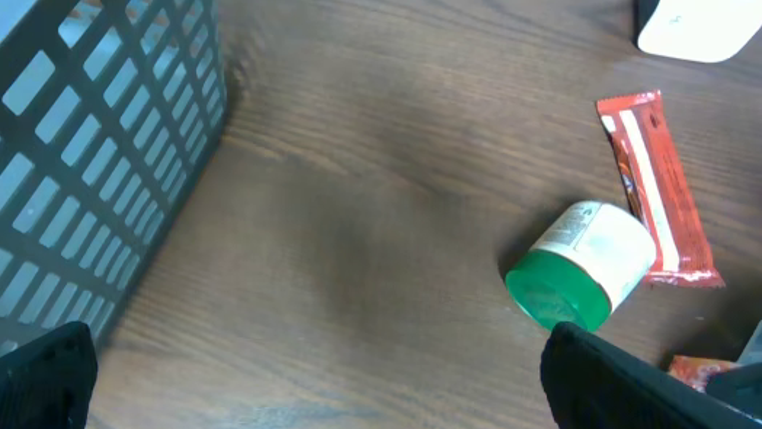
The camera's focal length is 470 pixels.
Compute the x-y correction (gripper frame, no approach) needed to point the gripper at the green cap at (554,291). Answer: You'd move 6.3 inches right and 5.1 inches down.
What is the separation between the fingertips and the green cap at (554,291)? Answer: Something like 10.7 inches.
